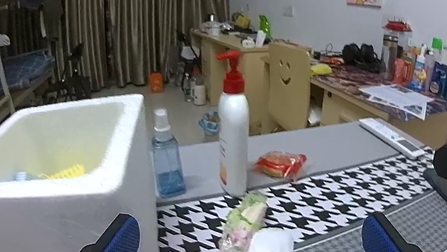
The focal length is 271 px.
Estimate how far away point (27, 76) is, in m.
2.153
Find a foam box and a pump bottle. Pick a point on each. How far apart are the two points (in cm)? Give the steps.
Foam box: pixel (63, 182), depth ≈ 13.7 cm
Pump bottle: pixel (232, 129), depth ≈ 34.3 cm
Difference across the image ≈ 10.1 cm
Depth difference = 34.3 - 13.7 = 20.6 cm
Straight-line distance = √(difference across the image² + depth difference²) = √(10.1² + 20.6²) = 22.9 cm
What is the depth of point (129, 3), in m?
3.033
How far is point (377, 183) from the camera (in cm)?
42.4
